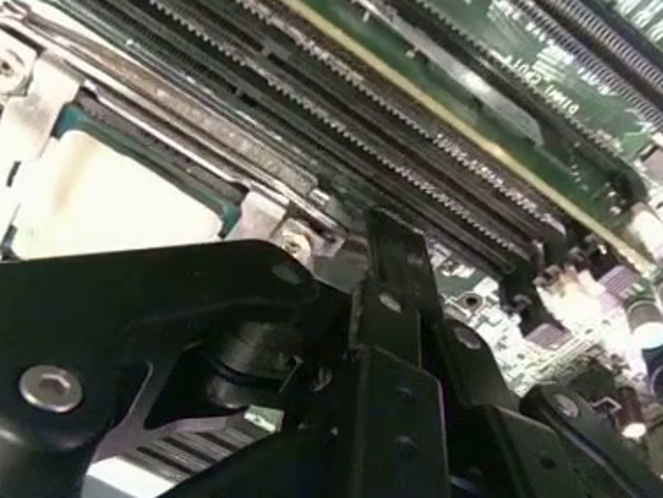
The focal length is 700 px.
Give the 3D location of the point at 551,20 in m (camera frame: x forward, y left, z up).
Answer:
(0.120, -0.037, 0.039)

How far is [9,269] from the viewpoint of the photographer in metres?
0.083

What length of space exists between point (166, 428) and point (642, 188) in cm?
10.4

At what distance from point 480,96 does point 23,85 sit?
0.305 feet

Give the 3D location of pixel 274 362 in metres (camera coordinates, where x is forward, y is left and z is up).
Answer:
(0.109, 0.009, -0.018)

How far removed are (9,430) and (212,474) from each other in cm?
2.1

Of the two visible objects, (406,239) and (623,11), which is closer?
(623,11)

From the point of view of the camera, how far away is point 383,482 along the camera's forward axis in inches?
2.88

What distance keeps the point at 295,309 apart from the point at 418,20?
0.197 ft

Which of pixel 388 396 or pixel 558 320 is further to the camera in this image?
pixel 558 320

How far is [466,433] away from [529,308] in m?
0.058

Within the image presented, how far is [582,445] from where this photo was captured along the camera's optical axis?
0.108 metres

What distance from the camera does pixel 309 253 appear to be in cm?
16.1

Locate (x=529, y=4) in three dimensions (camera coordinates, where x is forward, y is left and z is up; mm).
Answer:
(119, -33, 41)

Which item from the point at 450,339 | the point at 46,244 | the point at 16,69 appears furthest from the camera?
the point at 46,244

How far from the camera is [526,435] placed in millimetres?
94

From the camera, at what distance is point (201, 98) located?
0.146 metres

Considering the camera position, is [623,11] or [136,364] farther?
[623,11]

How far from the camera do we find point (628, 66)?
0.404 feet

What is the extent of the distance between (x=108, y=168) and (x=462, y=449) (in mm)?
97

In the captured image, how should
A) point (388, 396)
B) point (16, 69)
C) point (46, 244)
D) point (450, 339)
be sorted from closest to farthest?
point (388, 396) → point (450, 339) → point (16, 69) → point (46, 244)

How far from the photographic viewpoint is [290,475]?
7.8 cm

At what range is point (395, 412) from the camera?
3.39 inches
